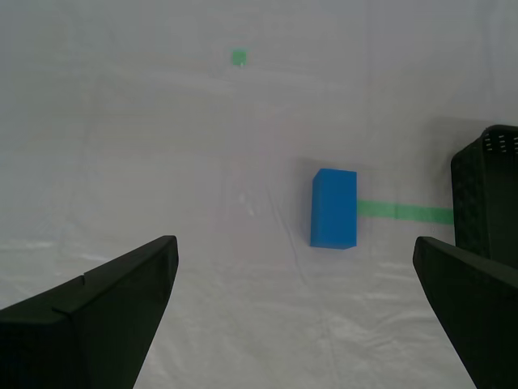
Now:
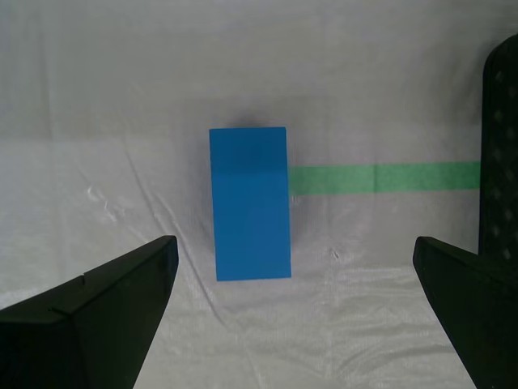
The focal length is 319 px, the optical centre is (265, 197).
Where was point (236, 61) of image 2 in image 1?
[326, 143]
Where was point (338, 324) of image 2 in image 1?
[374, 295]
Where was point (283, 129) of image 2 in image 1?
[355, 172]
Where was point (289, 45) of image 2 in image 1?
[352, 139]
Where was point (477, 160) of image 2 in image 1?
[451, 209]
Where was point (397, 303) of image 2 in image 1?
[410, 286]
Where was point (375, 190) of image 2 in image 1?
[396, 217]
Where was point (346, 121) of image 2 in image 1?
[380, 179]
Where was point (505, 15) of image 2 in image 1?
[458, 139]
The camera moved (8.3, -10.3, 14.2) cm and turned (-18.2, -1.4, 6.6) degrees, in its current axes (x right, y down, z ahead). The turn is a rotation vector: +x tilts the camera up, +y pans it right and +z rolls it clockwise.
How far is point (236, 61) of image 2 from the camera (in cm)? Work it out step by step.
Match in image 1: (326, 143)
Lens distortion: small
Corrected for the turn = (326, 143) rotated by (18.2, 1.4, -6.6) degrees = (328, 20)
Disparity in x = 328 - 236 = 92 px
Pixels from centre = 328 - 265 = 63 px
Depth = (focal length * move right - pixels from centre * move ahead) / disparity = (319 * 8.3 - 63 * 14.2) / 92 = (2647.7 - 894.6) / 92 = 1753.1 / 92 = 19.1 cm
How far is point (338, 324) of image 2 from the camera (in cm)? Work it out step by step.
Match in image 1: (374, 295)
Lens distortion: small
Corrected for the turn = (374, 295) rotated by (18.2, 1.4, -6.6) degrees = (383, 178)
Disparity in y = 178 - 324 = -146 px
Pixels from centre = 178 - 197 = -19 px
Depth = (focal length * move down - pixels from centre * move ahead) / disparity = (319 * (-10.3) - (-19) * 14.2) / (-146) = (-3285.7 - (-269.8)) / (-146) = -3015.9 / (-146) = 20.7 cm
